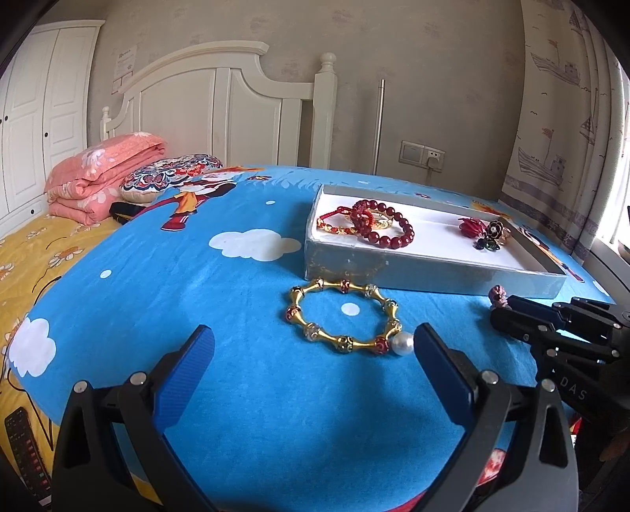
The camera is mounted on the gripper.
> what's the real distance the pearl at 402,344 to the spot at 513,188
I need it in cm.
74.0 cm
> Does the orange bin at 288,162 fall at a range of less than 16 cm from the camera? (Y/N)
Orange bin not found
